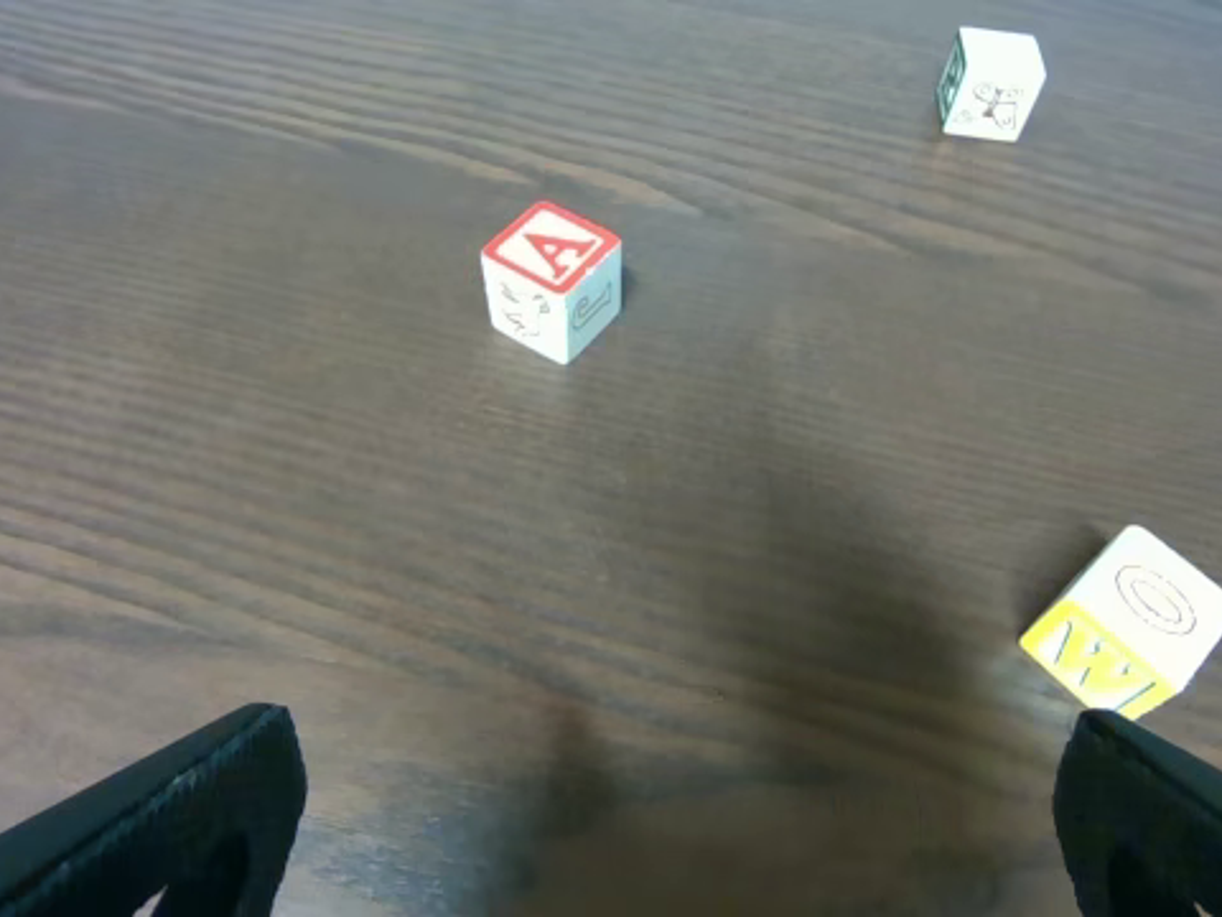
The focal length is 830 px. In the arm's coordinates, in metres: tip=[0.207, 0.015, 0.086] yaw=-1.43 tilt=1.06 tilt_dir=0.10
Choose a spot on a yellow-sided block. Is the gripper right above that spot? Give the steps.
Yellow-sided block: pixel (1070, 645)
Where the gripper would land: (632, 878)
Offset right in the image ~ 0.101 m
Offset up in the image ~ 0.049 m
Image right, in the arm's axes = (cos(yaw), sin(yaw)) = (cos(-1.43), sin(-1.43)) = (0.140, -0.990)
Image up, in the arm's axes = (-sin(yaw), cos(yaw)) = (0.990, 0.140)
Move = offset right * image right + offset up * image up = 0.101 * (0.140, -0.990) + 0.049 * (0.990, 0.140) = (0.063, -0.093) m
Target = tip + move = (0.207, 0.015) + (0.063, -0.093) = (0.270, -0.078) m
Distance to move = sqrt(0.063**2 + (-0.093)**2) = 0.112 m
Lined up (within 0.02 m)? 0.112 >= 0.02, so no
